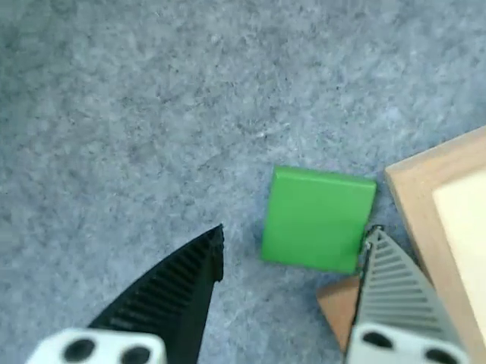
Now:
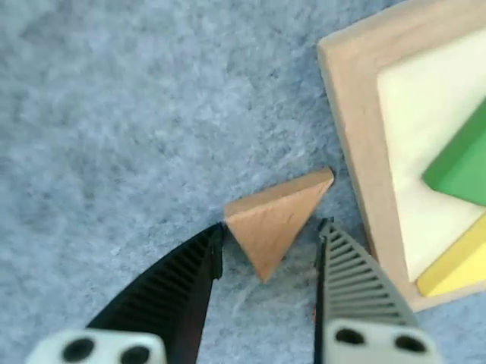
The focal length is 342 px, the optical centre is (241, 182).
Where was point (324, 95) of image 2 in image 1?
[392, 205]
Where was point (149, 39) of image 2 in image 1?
[268, 171]
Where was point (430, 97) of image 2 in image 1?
[480, 207]
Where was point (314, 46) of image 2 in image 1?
[382, 171]
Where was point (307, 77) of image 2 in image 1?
[377, 193]
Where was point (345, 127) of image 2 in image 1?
[411, 229]
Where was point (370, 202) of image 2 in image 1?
[444, 295]
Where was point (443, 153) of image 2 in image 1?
out of view
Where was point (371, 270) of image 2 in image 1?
on the gripper
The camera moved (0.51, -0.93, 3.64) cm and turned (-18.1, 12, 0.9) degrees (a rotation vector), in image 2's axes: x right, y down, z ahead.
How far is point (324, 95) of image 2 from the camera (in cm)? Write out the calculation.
Same point in image 1: (392, 205)
Lens distortion: small
Corrected for the turn = (392, 205) rotated by (18.1, -12, -0.9) degrees = (315, 95)
Parallax in x = 315 − 324 = -9 px, too small to triangulate
Depth by eye ≈ 9.2 cm
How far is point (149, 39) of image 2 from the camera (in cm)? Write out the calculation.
Same point in image 1: (268, 171)
Lens distortion: small
Corrected for the turn = (268, 171) rotated by (18.1, -12, -0.9) degrees = (194, 57)
Parallax in x = 194 − 149 = 45 px
Pixels from centre = 194 − 241 = -47 px
Depth = (focal length × move right − pixels from centre × move ahead) ÷ parallax = (342 × 0.51 − (-47) × 3.64) ÷ 45 = (174.42 − (-171.08)) ÷ 45 = 345.5 ÷ 45 = 7.7 cm
